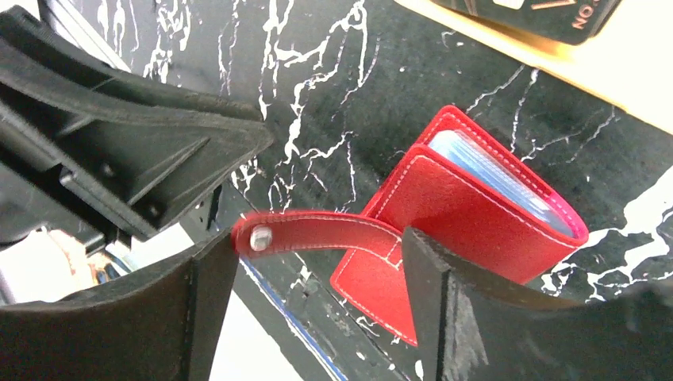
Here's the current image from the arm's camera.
- the dark red card holder at (431, 198) lateral displacement relative to the gripper: right: 4.6 cm
- fingers to the tan tray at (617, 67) forward along the tool axis: 2.1 cm
- the tan tray left-right relation to gripper: right
